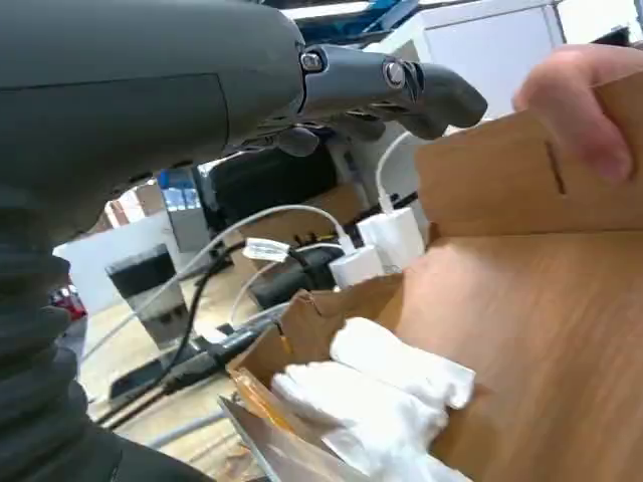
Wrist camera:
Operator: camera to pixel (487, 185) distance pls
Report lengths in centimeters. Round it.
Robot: 22
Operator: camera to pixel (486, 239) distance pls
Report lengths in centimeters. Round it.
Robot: 23
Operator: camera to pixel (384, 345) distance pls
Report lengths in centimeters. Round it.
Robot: 20
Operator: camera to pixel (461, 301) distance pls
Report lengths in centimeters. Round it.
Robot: 21
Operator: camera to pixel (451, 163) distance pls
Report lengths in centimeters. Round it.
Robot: 23
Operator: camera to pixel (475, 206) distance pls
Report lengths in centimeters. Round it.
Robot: 23
